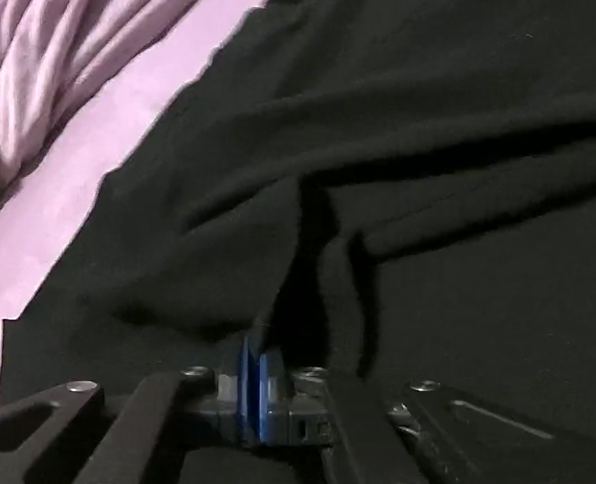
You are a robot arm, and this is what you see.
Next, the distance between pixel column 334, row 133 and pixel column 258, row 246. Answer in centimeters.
It's about 5 centimeters.
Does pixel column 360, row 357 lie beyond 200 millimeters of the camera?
no
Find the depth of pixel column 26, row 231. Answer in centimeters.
Its depth is about 51 centimeters.
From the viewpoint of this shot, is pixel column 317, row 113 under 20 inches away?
yes
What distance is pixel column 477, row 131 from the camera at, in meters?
Somewhere near 0.14 meters.
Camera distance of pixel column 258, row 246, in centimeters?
Around 16 centimeters.
